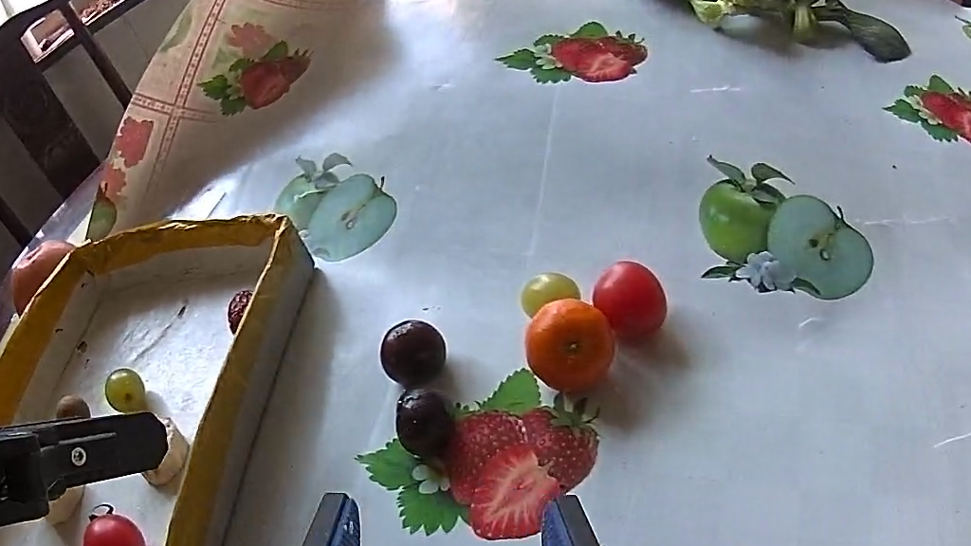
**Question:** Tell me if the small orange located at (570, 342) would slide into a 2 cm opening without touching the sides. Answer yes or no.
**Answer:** no

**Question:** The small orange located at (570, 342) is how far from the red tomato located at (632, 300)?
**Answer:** 4 cm

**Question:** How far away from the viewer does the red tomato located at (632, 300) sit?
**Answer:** 23 cm

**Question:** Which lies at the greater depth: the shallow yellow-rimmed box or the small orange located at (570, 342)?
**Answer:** the shallow yellow-rimmed box

